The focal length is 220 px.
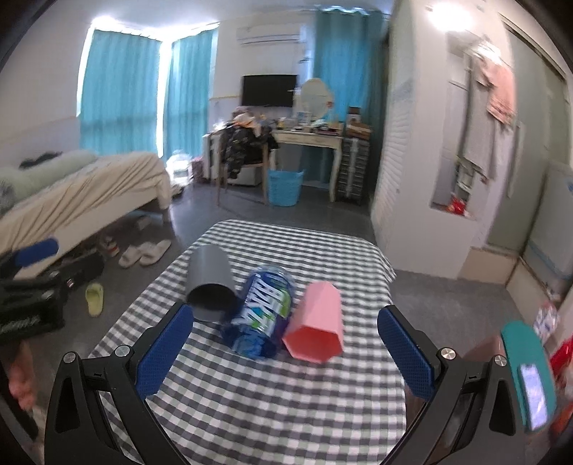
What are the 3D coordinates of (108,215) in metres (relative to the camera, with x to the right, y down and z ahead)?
(-1.116, -0.119, 1.063)

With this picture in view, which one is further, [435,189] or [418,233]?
[418,233]

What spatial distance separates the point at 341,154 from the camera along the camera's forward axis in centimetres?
213.1

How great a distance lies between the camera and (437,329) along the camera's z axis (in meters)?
0.832

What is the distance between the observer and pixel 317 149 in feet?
8.169

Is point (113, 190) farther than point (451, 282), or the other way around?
point (451, 282)

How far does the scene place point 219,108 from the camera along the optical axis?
266.1 cm

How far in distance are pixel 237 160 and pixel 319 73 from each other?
5.337 ft

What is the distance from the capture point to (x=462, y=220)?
1011 millimetres

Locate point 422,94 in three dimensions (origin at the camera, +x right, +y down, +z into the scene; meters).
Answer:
(0.694, -0.716, 0.811)

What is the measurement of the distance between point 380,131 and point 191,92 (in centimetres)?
278.0

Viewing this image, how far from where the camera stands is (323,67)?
210.3 centimetres

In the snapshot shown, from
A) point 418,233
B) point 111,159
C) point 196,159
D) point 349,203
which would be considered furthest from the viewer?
point 196,159

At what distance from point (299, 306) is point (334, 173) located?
2171mm

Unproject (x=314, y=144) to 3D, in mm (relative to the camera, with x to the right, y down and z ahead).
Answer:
(286, -912, 2159)

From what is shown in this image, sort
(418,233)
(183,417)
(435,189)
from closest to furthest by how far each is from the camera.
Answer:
(183,417), (435,189), (418,233)

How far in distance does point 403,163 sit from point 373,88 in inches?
64.03

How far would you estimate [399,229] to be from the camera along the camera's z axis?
1162 millimetres

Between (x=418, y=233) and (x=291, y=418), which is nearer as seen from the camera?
(x=291, y=418)

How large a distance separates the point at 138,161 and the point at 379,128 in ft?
7.778

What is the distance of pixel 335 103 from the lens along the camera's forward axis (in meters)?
2.253

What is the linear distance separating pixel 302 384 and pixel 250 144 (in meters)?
1.758

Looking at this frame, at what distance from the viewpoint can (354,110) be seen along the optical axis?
222.4 centimetres
